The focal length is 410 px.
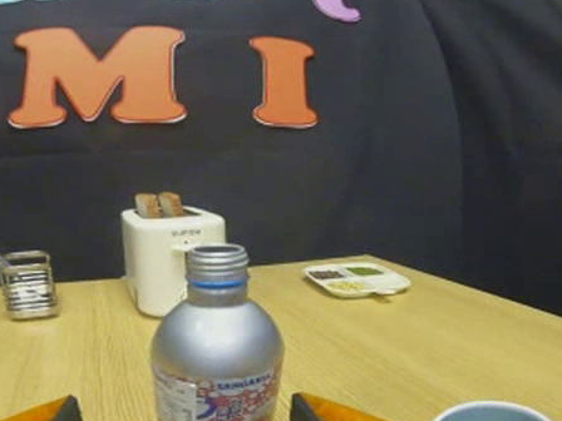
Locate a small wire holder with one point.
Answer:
(26, 283)

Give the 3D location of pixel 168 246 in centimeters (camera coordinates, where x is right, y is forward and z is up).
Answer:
(-13.4, 47.8, -4.9)

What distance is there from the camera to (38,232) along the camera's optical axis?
641 mm

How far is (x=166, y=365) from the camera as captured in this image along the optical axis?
0.172 m

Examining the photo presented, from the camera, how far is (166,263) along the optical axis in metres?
0.479

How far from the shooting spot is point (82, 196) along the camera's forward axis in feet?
2.206

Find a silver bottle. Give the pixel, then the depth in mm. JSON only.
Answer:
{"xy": [216, 367], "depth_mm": 169}

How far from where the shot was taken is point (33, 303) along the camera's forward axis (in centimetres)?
44.6

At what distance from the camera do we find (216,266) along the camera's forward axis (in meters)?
0.181

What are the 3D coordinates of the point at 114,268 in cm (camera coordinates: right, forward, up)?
(-30.4, 70.6, -12.1)

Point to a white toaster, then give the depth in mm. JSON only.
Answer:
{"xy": [167, 258], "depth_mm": 479}

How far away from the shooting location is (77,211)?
2.199ft

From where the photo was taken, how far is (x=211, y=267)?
0.593 feet
